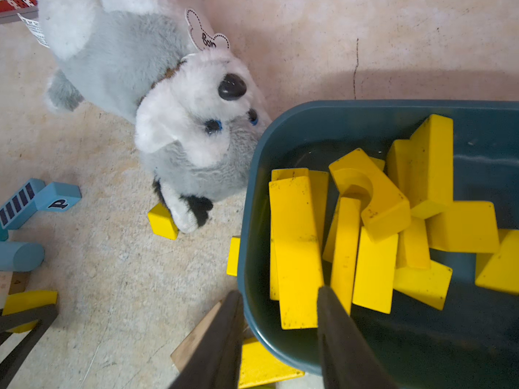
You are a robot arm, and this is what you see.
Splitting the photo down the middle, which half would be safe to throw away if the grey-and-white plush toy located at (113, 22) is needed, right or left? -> right
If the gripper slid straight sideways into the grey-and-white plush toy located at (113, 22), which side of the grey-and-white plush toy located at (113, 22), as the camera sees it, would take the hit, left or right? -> right
